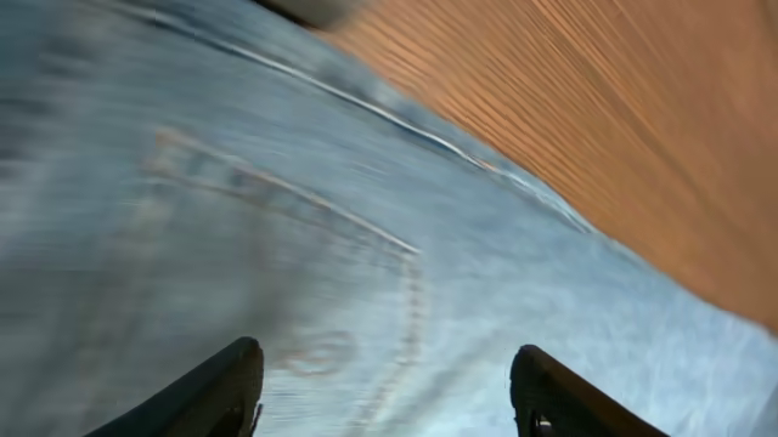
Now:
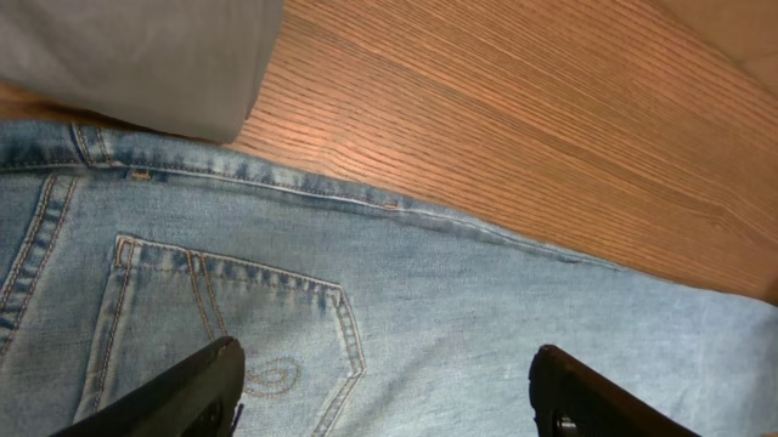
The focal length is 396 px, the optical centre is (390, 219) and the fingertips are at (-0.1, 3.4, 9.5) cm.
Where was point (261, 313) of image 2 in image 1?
[324, 270]
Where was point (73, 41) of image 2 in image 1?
out of view
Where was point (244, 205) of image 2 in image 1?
[333, 120]
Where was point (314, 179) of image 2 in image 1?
[415, 107]
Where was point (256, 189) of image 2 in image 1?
[347, 103]
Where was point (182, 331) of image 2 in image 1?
[222, 277]
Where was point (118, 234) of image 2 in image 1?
[162, 124]
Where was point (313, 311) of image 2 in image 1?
[382, 277]
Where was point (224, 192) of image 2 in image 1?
[311, 96]
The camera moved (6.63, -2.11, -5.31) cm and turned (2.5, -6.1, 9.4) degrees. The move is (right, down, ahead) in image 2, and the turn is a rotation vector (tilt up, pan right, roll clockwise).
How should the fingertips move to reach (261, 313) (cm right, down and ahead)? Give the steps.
In image 1: (324, 270)
Lens distortion: small
Without the rotation = (324, 270) rotated by (-2.5, 6.1, -9.4) degrees = (377, 294)
Parallax in x = 377 - 261 = 116 px
Pixels from centre = 377 - 390 = -13 px
Depth = (focal length · move right - pixels from centre · move ahead) / parallax = (396 · 6.63 - (-13) · (-5.31)) / 116 = (2625.48 - 69.03) / 116 = 2556.45 / 116 = 22.0 cm
Right of the camera = (x - centre x) · depth / focal length = (261 - 390) · 22.0 / 396 = -7.2 cm
Down from the camera = (y - centre y) · depth / focal length = (313 - 219) · 22.0 / 396 = 5.2 cm
From the fingertips = (right, down, depth) - fingertips = (-7.2, 5.2, 22.0) - (-0.1, 3.4, 9.5) = (-7.1, 1.8, 12.5) cm
Between the fingers? no
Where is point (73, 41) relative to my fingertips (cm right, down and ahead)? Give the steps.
In image 1: out of view, so can't triangulate
Estimated depth ≈ 15.7 cm
Right of the camera ≈ -12.8 cm
Down from the camera ≈ -7.2 cm
From the fingertips = (right, down, depth) - fingertips = (-12.8, -7.2, 15.7) - (-0.1, 3.4, 9.5) = (-12.7, -10.6, 6.2) cm
Between the fingers? no
